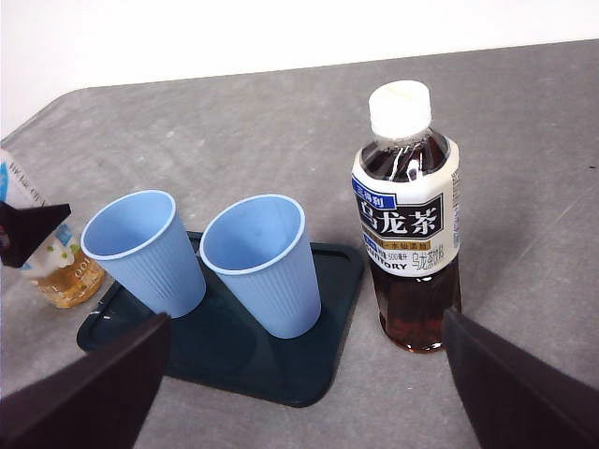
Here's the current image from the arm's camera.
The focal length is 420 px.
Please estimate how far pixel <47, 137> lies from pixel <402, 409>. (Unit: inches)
approx. 31.6 inches
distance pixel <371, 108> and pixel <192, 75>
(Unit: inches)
approx. 27.9 inches
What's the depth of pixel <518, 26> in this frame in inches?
approx. 24.2 inches
